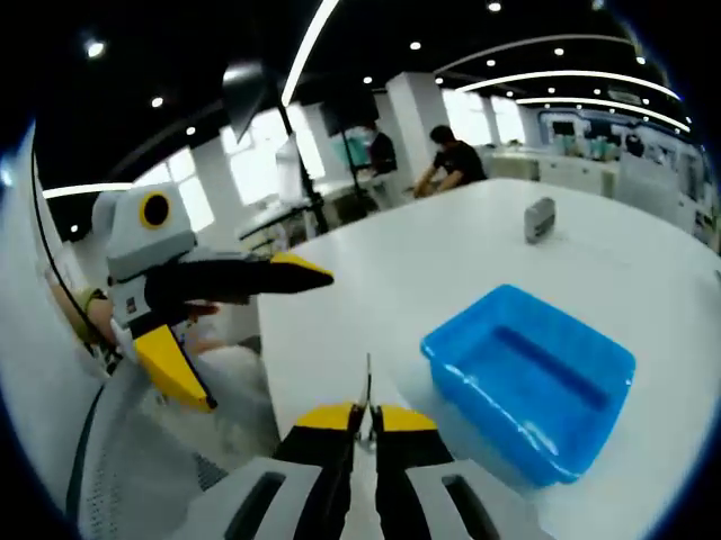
- the point at 380,302 depth: 0.35 metres
- 3D distance between the point at 341,420 and the point at 490,231: 0.50 metres
- camera range to the point at 330,161: 3.70 metres
- the point at 408,485 camera depth: 0.04 metres
- the point at 490,231 depth estimate: 0.46 metres
